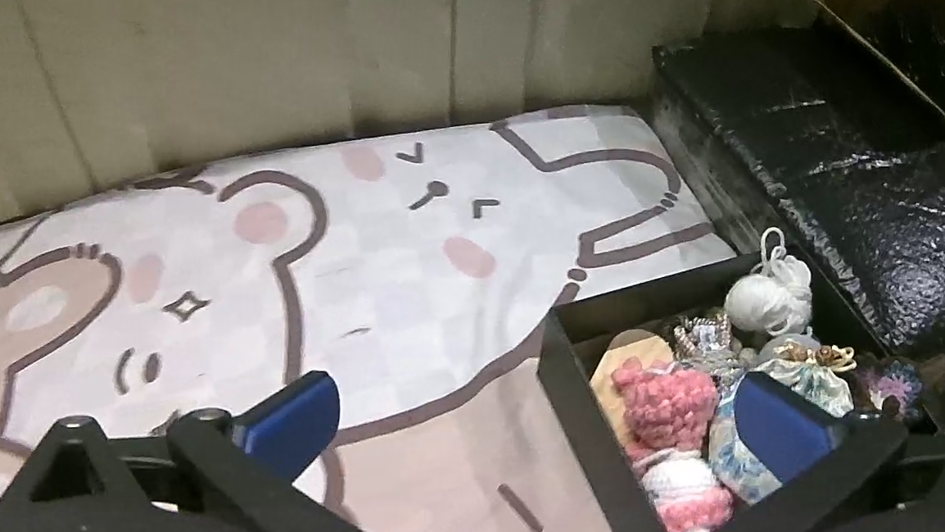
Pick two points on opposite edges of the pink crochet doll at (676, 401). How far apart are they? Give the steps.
Actual size ≈ 5.1 cm
Opposite edges: (623, 410), (717, 395)
Size in pixels = √((717 − 623)² + (410 − 395)²) = 95 px
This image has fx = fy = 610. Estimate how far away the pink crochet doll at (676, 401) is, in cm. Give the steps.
Distance from the camera = focal length × actual size ÷ size in pixels = 610 × 5.1 ÷ 95 = 32.7 cm
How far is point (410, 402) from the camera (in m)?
0.363
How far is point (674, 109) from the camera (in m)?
0.530
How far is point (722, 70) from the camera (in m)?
0.518
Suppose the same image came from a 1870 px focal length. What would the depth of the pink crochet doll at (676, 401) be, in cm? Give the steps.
Distance from the camera = focal length × actual size ÷ size in pixels = 1870 × 5.1 ÷ 95 = 100.4 cm
